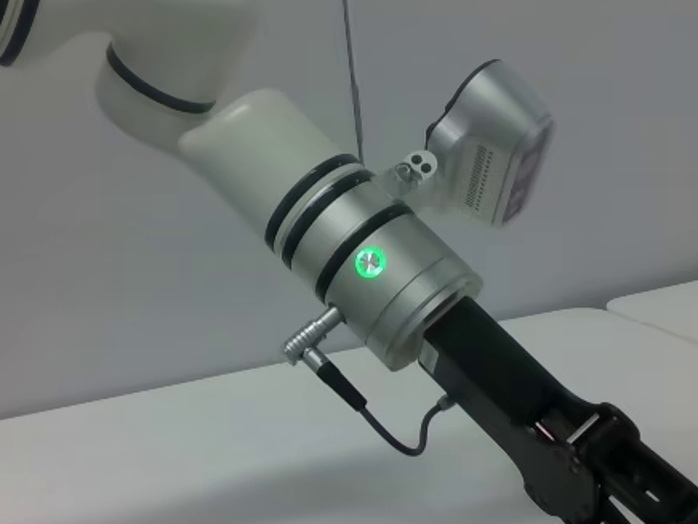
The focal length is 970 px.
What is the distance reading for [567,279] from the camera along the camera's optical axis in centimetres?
91.5

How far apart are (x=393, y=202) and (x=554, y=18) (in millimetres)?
466

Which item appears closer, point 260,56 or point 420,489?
point 420,489

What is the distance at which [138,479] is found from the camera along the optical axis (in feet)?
2.047

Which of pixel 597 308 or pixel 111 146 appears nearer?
pixel 111 146

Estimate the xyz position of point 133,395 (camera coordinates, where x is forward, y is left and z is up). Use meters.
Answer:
(0.794, 0.178, -0.110)

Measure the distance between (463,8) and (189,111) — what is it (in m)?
0.421

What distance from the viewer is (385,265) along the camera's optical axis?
43.7 centimetres

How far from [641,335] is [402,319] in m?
0.429

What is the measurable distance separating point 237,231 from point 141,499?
0.275m

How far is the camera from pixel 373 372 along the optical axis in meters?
0.783

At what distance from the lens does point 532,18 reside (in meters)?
0.853

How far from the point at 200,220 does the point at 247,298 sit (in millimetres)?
78

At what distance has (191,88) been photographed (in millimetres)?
468

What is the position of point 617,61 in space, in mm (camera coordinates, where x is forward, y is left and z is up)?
(887, -238, 178)

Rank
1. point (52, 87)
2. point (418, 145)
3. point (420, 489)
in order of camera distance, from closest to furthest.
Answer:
point (420, 489) < point (52, 87) < point (418, 145)

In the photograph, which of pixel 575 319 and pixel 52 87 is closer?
pixel 52 87

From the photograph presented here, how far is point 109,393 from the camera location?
2.615ft

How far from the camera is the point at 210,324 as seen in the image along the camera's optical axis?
813mm

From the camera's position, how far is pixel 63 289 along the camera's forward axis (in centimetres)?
77.0

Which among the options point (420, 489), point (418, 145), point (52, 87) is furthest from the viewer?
point (418, 145)

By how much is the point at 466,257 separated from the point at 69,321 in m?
0.351

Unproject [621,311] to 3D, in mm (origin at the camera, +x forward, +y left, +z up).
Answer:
(874, -242, -45)
